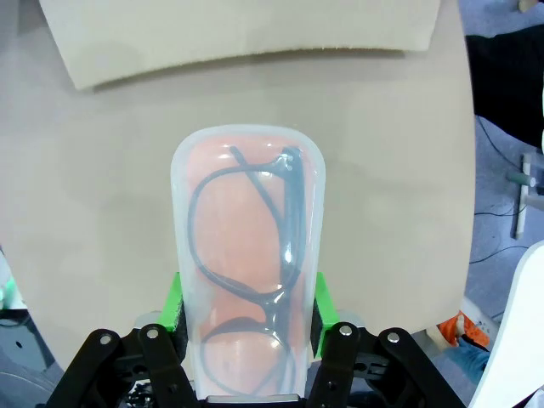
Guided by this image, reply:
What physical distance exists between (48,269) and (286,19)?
36.7 cm

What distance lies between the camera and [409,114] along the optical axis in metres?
0.28

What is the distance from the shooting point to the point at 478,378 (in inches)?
42.92

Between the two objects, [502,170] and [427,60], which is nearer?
[427,60]

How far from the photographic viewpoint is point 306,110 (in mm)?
275

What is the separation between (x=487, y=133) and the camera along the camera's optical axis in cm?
121.8

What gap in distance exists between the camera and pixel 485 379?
46.1 centimetres

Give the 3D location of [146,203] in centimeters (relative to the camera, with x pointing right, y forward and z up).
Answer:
(-12.4, 28.5, 0.6)

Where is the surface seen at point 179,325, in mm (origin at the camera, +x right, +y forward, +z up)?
(-36, 110, -44)

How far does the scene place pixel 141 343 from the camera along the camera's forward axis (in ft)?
0.29

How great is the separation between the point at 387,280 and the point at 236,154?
291mm

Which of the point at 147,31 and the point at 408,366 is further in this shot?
the point at 147,31

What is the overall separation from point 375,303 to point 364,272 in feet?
0.17

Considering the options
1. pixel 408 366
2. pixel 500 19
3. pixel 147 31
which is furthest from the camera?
pixel 500 19

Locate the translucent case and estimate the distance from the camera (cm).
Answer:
(248, 255), 11.9 cm

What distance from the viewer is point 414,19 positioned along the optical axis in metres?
0.22

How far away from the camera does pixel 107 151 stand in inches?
10.46

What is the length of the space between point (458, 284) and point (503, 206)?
141.2cm
